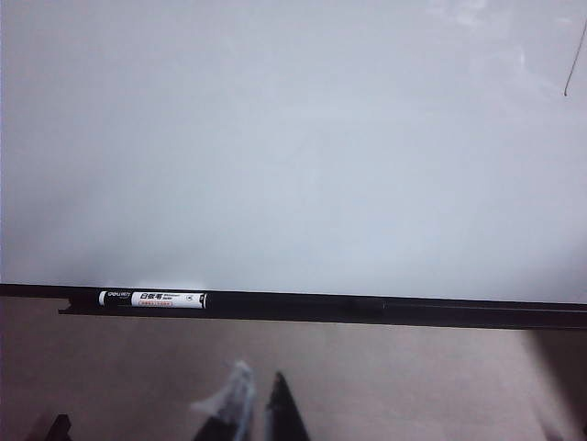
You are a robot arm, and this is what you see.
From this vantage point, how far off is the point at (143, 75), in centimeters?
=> 34 centimeters
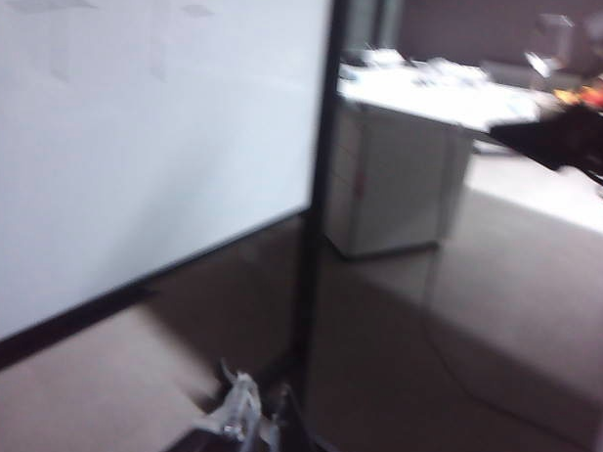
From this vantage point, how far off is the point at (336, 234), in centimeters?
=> 194 centimeters
